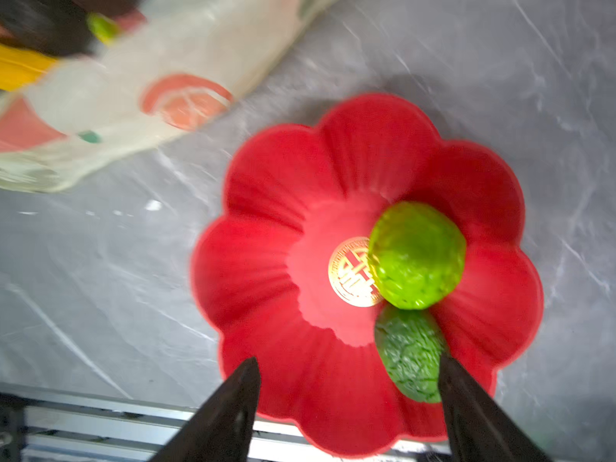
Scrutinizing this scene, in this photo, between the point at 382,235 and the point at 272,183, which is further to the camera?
the point at 272,183

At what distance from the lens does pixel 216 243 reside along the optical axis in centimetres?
20.7

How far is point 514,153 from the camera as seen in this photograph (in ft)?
0.635

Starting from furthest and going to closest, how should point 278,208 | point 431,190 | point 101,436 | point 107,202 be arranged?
point 101,436, point 107,202, point 278,208, point 431,190

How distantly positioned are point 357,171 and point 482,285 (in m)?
0.133

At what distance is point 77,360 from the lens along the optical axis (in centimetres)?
30.8

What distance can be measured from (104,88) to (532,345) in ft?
1.193

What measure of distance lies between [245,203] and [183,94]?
75 mm

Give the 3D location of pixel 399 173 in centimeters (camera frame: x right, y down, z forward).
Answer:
(7.5, -4.4, 20.1)

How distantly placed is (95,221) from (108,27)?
18.7 centimetres

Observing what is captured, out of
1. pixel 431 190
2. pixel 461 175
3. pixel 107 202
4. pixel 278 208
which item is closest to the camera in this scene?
pixel 461 175

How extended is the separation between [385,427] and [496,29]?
0.314 m

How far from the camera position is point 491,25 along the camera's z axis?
0.184 meters

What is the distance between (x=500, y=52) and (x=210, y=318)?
30.1cm

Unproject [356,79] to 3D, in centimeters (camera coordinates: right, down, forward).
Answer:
(4.2, -12.0, 21.2)

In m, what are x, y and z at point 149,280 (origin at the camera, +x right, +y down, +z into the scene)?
(-0.149, 0.044, 0.278)

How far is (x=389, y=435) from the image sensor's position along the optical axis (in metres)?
0.203

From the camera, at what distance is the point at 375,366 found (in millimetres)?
233

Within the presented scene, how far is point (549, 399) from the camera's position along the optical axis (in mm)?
217

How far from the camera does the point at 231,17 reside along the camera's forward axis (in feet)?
0.434

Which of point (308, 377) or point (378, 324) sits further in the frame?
point (308, 377)

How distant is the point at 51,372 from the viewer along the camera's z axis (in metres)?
0.316

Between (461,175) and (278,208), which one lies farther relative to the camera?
(278,208)
